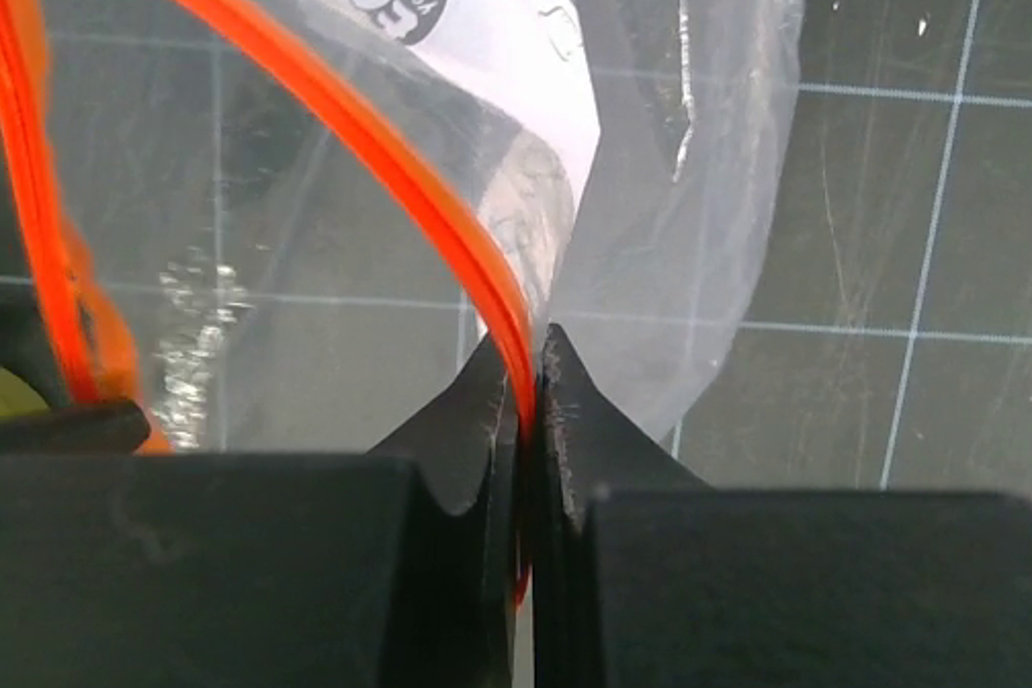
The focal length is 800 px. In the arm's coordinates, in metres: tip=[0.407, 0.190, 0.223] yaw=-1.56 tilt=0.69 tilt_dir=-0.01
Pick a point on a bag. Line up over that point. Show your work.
Bag: pixel (580, 78)
Spot straight below the gripper: (528, 198)
Gap right in the picture ≈ 0.022 m
Gap up in the picture ≈ 0.051 m
Picture right, in the arm's axes = (cos(yaw), sin(yaw)) = (cos(-1.56), sin(-1.56)) = (0.011, -1.000)
Picture up, in the arm's axes = (-sin(yaw), cos(yaw)) = (1.000, 0.011)
Move = gap right × picture right + gap up × picture up = 0.022 × (0.011, -1.000) + 0.051 × (1.000, 0.011) = (0.051, -0.021) m
New position = tip + move = (0.407, 0.190) + (0.051, -0.021) = (0.458, 0.169) m
Length of the move = √(0.051² + (-0.021)²) = 0.055 m
Lined up before moving (within 0.02 m)? 0.055 ≥ 0.02, so no
